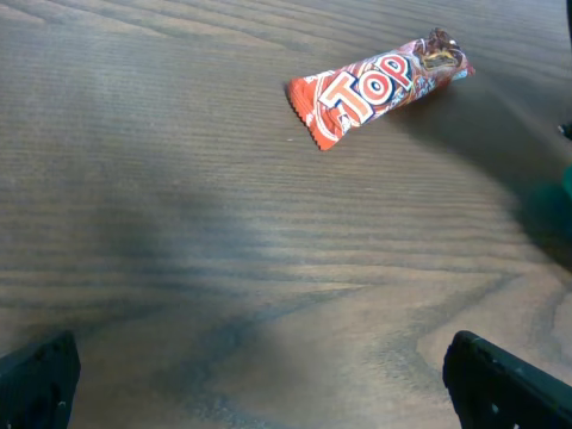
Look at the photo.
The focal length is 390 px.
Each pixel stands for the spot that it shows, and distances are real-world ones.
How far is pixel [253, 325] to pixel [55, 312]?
8.9 centimetres

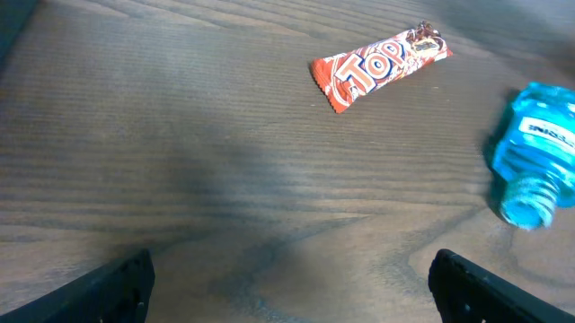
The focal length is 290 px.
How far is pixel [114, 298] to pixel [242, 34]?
23.9 centimetres

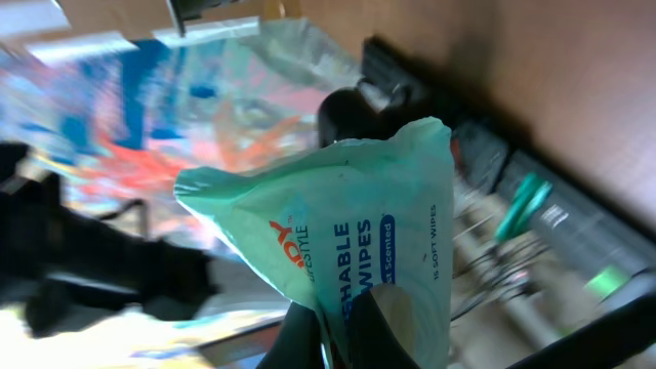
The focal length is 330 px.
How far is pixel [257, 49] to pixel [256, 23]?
6.8 centimetres

